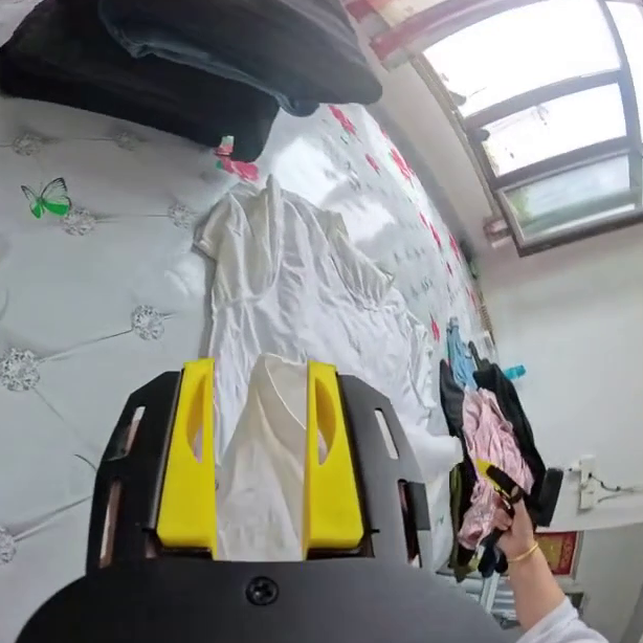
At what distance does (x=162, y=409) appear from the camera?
0.081 m

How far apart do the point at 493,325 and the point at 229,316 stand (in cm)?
230.4

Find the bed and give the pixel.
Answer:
(36, 291)

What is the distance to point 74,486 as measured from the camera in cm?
14.5

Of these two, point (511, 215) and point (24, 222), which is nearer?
point (24, 222)

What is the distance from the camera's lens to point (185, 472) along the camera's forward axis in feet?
0.212

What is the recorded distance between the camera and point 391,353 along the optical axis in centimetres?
59.6

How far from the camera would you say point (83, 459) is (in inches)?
6.24

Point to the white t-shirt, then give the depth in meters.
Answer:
(296,291), 0.428 meters

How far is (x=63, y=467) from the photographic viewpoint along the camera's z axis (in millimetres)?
143

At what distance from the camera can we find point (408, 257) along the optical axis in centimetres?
92.8

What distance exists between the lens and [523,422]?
3.545ft

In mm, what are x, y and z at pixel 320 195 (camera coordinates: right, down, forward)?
(5, -262, 591)

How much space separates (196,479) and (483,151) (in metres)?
2.412

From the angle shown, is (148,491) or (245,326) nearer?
(148,491)

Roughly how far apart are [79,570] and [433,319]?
3.354ft

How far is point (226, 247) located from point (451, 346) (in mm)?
941

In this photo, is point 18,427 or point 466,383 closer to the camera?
point 18,427

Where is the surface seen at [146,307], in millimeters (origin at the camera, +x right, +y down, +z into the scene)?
(-162, -17, 243)
